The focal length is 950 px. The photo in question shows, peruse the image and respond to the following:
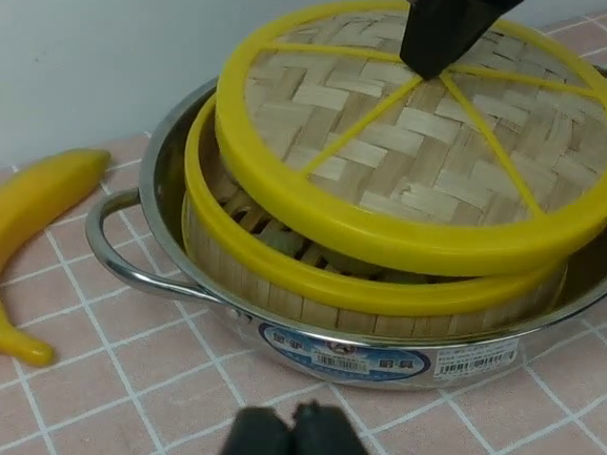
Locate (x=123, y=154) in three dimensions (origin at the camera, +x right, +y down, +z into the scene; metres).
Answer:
(-0.124, -0.050, 0.649)

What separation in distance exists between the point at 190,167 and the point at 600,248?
212 mm

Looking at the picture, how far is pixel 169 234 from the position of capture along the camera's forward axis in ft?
1.54

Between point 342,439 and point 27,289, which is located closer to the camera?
point 342,439

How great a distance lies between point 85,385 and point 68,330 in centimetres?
4.2

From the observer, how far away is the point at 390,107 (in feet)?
1.60

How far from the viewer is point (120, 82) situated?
2.103 feet

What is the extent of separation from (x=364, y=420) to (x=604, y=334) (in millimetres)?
146

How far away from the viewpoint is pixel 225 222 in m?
0.46

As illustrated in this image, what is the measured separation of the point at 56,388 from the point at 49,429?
0.087 feet

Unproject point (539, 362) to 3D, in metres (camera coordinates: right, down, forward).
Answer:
(0.124, 0.071, 0.505)

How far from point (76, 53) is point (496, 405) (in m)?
0.34

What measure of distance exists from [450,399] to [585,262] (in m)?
0.10

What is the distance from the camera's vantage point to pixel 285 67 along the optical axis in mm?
508

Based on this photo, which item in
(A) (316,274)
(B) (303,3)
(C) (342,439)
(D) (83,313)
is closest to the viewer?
(C) (342,439)

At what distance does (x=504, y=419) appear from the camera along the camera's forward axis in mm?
475

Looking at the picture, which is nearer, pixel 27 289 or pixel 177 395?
pixel 177 395

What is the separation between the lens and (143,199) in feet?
1.60

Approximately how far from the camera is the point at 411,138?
47.3 centimetres

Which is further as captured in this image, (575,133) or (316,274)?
(575,133)

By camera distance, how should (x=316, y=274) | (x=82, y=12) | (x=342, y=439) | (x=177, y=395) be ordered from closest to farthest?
(x=342, y=439) → (x=316, y=274) → (x=177, y=395) → (x=82, y=12)

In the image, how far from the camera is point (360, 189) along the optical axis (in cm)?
44.9

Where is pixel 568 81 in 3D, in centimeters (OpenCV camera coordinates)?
(14.1, -7.8, 51.4)
